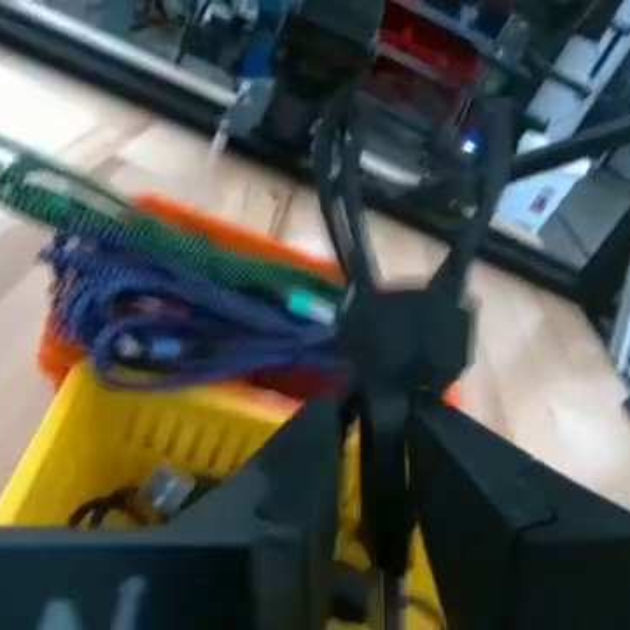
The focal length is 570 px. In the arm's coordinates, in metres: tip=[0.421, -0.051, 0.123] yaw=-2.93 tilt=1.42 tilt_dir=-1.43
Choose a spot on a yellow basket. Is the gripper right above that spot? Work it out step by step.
Yellow basket: pixel (112, 434)
Where the gripper would land: (377, 418)
Offset right in the picture: about -0.050 m
Offset up in the picture: about 0.054 m, ignoring height (the point only appears below the landing spot because of the viewpoint)
Picture right, in the arm's axes = (cos(yaw), sin(yaw)) = (cos(-2.93), sin(-2.93)) = (-0.978, -0.210)
Picture up, in the arm's axes = (-sin(yaw), cos(yaw)) = (0.210, -0.978)
Move = offset right * picture right + offset up * picture up = -0.050 * (-0.978, -0.210) + 0.054 * (0.210, -0.978) = (0.060, -0.042) m
Target = tip + move = (0.421, -0.051) + (0.060, -0.042) = (0.481, -0.093) m
Distance to move = sqrt(0.060^2 + (-0.042)^2) = 0.073 m
Lined up (within 0.02 m)? 0.073 >= 0.02, so no
